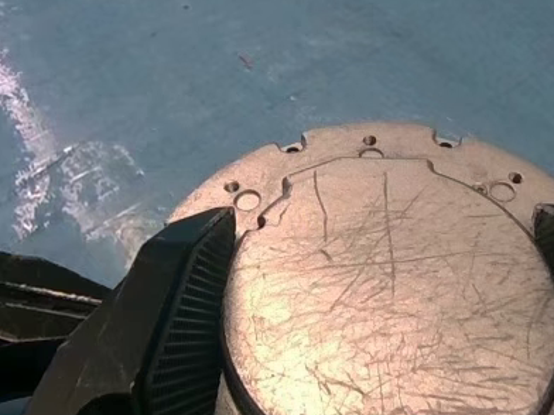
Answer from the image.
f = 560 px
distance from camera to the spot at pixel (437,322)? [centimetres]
I'd say 8.8 cm.
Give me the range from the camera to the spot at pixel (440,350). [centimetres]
I'd estimate 8.5 cm.
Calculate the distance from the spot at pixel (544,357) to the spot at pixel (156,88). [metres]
0.162 m or so.
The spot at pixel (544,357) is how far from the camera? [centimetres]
8.3 cm or so.
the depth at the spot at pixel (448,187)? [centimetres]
10.5 cm, roughly.
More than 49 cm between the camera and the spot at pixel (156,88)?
no
